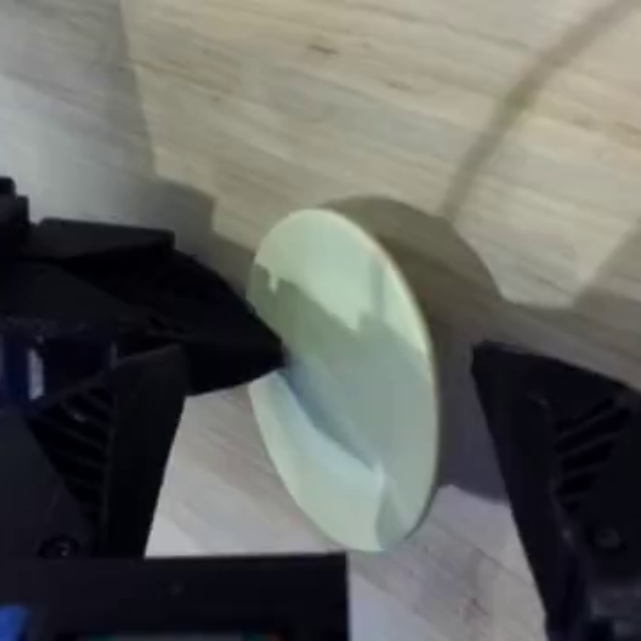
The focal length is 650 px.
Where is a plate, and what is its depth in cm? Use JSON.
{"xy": [349, 378], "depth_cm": 21.3}
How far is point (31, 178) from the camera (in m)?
0.318
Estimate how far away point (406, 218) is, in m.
0.219
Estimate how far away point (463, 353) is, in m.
0.220
